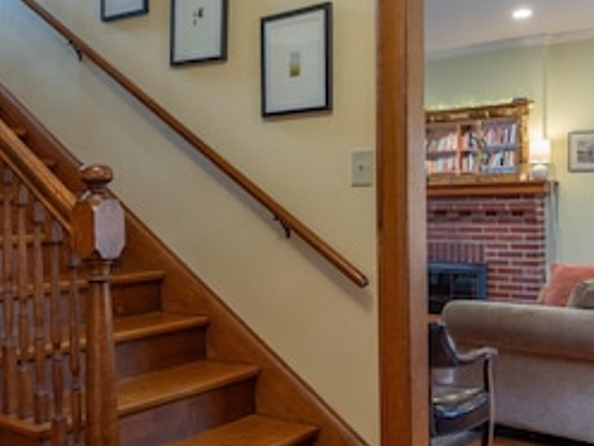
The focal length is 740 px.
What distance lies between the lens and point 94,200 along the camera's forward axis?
186cm

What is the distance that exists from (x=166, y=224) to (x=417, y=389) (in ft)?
4.36

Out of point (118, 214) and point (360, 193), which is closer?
point (118, 214)

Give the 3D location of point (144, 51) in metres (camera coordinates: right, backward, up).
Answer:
(-0.71, -3.34, 0.79)

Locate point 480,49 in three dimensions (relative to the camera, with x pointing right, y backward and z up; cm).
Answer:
(157, -684, 154)

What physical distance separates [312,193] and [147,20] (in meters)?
1.22

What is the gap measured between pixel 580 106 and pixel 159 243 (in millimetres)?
4509

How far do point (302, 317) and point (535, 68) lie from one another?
14.9ft

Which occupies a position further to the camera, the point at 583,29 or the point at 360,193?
the point at 583,29

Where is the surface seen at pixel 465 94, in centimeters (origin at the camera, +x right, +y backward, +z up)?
(146, -690, 115)

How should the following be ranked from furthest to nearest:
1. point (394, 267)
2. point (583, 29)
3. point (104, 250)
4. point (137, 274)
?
point (583, 29) → point (137, 274) → point (394, 267) → point (104, 250)

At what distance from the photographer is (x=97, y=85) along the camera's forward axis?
3535 mm

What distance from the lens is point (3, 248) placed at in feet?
7.22

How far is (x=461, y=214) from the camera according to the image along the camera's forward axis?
6729mm

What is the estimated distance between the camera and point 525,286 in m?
6.44

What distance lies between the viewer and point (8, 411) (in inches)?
85.2

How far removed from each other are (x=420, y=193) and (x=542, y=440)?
2058mm

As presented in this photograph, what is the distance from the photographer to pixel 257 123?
296 cm

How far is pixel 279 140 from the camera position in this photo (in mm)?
2890

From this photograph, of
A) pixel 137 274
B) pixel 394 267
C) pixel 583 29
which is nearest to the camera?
pixel 394 267

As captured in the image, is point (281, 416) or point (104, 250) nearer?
point (104, 250)

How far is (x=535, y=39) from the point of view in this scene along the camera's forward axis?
6605 millimetres

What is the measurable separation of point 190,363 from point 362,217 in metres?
0.95
